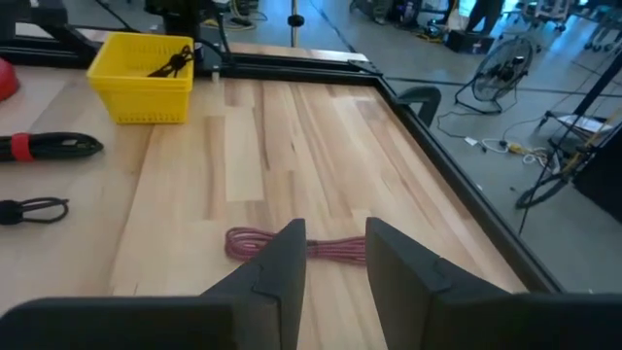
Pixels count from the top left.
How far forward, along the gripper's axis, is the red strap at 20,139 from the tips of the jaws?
222 mm

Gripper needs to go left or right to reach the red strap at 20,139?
Left

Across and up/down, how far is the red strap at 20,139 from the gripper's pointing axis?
310 mm to the left, 22 mm down

